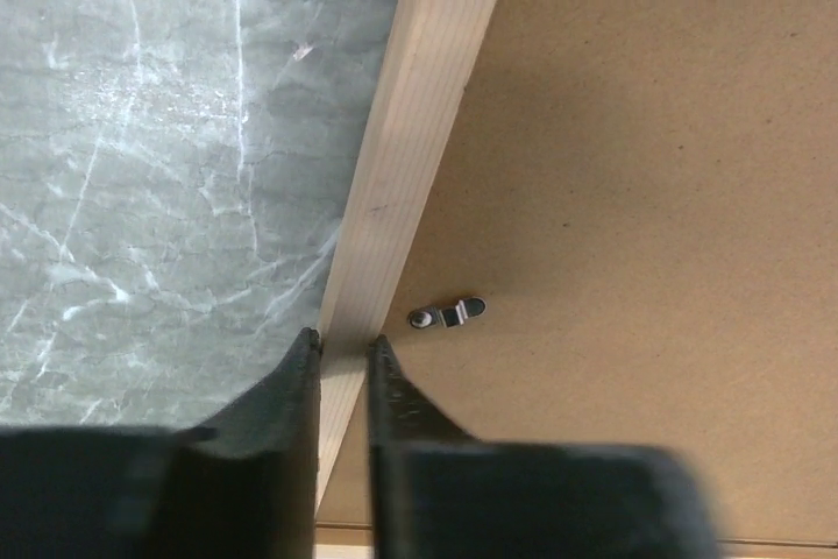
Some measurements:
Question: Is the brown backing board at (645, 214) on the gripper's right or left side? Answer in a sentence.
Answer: In the photo, the brown backing board at (645, 214) is found to the right of the gripper.

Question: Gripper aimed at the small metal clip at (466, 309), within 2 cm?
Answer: No

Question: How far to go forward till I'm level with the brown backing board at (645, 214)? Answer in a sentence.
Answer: The remaining forward travel before the fingers are even with the brown backing board at (645, 214) is 2.6 cm.

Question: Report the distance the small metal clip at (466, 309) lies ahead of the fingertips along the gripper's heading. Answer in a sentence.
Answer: Depth-wise, along the approach, the small metal clip at (466, 309) lies in front of the fingers by 1.3 cm.

